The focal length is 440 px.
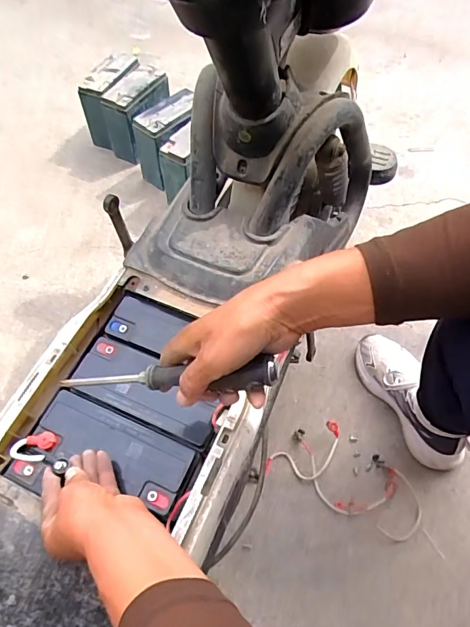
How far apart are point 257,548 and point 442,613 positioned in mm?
282

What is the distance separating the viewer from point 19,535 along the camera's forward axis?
41.5 cm

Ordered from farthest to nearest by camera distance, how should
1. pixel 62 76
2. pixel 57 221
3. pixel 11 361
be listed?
pixel 62 76 > pixel 57 221 > pixel 11 361

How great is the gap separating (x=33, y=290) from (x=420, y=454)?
31.99 inches

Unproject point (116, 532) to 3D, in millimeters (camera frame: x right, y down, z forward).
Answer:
(-89, 164, 331)

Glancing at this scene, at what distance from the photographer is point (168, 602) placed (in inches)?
10.43

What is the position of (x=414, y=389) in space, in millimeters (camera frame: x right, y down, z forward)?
(296, 126, 730)

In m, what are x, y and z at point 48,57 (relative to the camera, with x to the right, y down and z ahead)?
(-0.572, -0.784, 1.355)

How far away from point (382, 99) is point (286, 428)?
110.9 cm

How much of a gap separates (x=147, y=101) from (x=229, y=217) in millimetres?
635

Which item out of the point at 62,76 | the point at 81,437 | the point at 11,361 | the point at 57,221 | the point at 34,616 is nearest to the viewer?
the point at 34,616

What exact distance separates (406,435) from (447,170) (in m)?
0.796

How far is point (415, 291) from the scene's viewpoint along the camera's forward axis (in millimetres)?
321

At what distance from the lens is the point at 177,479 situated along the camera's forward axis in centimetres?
46.4

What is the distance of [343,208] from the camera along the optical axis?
73.1 cm

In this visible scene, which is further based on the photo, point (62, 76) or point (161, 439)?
point (62, 76)

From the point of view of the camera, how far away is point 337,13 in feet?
1.531

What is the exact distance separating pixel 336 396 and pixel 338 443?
8.8 centimetres

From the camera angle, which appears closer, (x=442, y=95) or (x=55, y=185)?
(x=55, y=185)

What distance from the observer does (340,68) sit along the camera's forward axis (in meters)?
0.620

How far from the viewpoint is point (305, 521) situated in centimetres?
71.4

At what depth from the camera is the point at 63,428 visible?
489 mm
